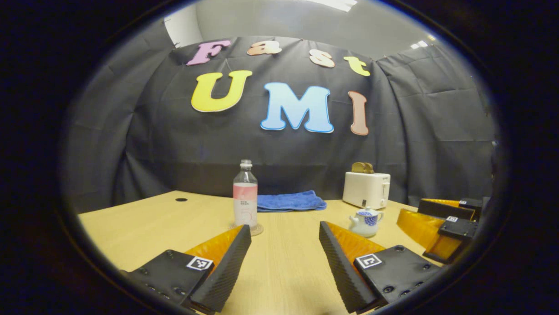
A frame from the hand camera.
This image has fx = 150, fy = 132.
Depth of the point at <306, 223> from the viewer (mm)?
431 millimetres
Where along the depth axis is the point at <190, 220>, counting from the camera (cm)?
36.0 centimetres
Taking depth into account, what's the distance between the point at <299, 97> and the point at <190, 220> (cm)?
82.6 centimetres
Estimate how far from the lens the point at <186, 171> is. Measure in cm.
68.5 centimetres
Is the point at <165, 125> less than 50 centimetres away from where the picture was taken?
no
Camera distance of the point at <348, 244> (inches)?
3.4 inches
